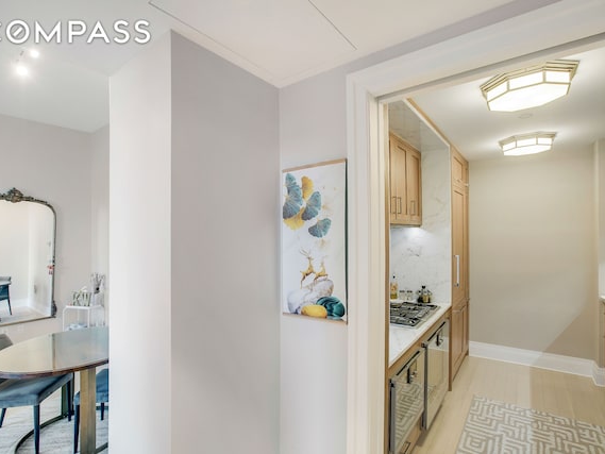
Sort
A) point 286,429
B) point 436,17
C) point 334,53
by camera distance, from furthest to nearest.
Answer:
point 286,429 → point 334,53 → point 436,17

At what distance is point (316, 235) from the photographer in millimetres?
1546

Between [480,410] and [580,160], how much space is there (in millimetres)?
3028

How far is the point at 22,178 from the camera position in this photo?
3732 mm

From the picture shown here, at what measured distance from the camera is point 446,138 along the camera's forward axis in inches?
121

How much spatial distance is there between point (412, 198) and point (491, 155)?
66.0 inches

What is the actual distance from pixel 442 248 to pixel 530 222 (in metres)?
1.58

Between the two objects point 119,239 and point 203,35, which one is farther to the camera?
point 119,239

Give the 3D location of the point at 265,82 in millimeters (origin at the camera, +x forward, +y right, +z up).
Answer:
(1645, -200, 773)

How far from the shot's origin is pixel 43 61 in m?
2.47

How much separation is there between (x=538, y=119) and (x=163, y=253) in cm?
308

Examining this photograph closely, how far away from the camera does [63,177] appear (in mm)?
4014

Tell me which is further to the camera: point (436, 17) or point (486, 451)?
point (486, 451)

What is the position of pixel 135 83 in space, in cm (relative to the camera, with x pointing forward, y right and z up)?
(142, -77, 66)

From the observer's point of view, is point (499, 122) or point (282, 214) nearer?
point (282, 214)

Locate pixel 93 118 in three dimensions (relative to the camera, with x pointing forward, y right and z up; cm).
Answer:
(370, -253, 131)

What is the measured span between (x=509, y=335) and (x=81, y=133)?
625cm

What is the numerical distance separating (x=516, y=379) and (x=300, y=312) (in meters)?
3.33

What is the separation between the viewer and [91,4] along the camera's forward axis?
3.58 feet

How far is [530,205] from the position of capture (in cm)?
387

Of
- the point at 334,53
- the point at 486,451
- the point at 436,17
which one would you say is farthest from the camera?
the point at 486,451

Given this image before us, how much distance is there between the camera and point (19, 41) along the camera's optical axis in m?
1.27

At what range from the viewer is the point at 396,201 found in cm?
260
